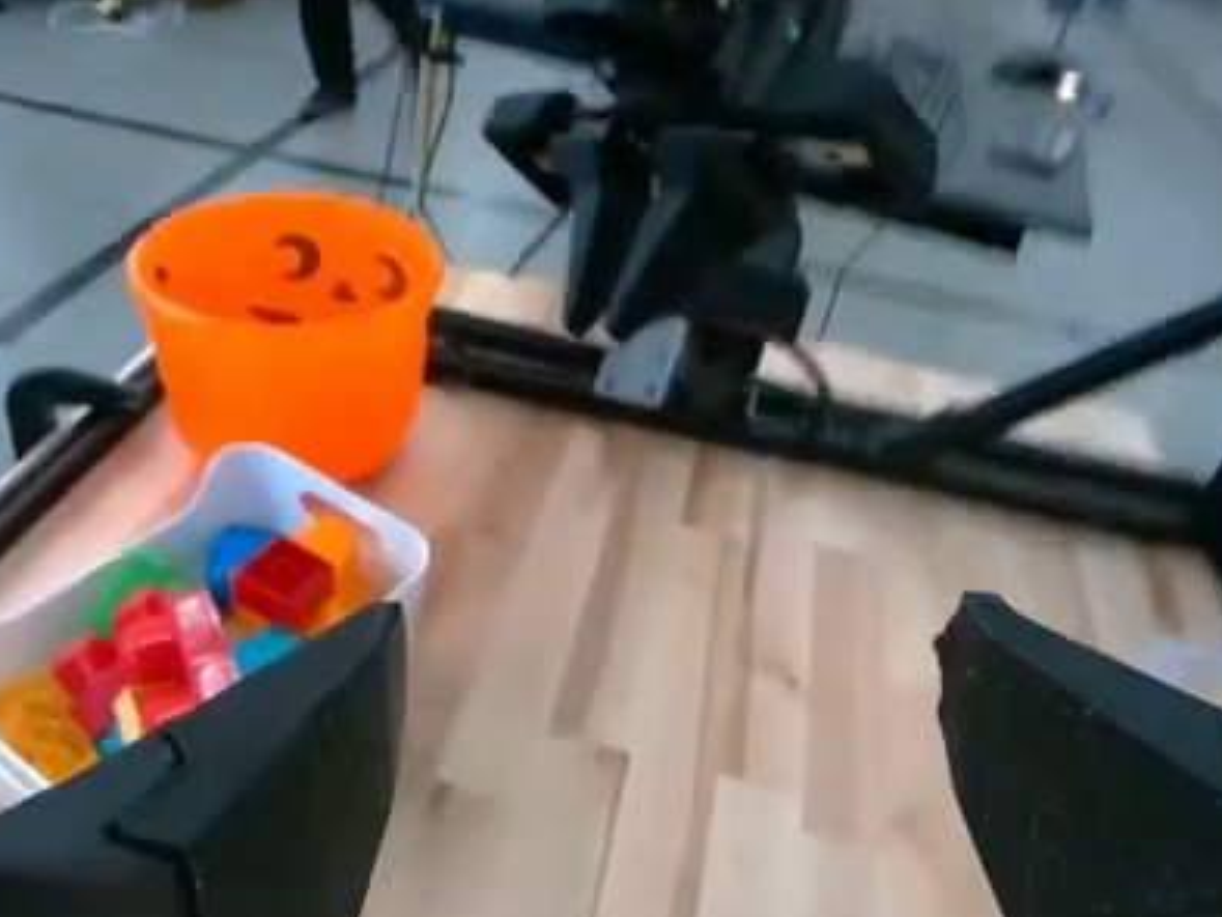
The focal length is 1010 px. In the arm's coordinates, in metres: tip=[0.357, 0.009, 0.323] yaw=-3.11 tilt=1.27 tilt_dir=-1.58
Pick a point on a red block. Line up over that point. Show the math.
Red block: pixel (281, 582)
Spot straight below the gripper: below the picture
Error right in the picture ≈ -0.116 m
Error up in the picture ≈ 0.249 m
Picture right, in the arm's axes = (cos(yaw), sin(yaw)) = (cos(-3.11), sin(-3.11)) = (-1.000, -0.032)
Picture up, in the arm's axes = (-sin(yaw), cos(yaw)) = (0.032, -1.000)
Move = error right * picture right + error up * picture up = -0.116 * (-1.000, -0.032) + 0.249 * (0.032, -1.000) = (0.124, -0.245) m
Goal = tip + move = (0.357, 0.009) + (0.124, -0.245) = (0.481, -0.236) m
Distance to move = sqrt(0.124^2 + (-0.245)^2) = 0.275 m
Lined up before moving (within 0.02 m)? 0.275 >= 0.02, so no
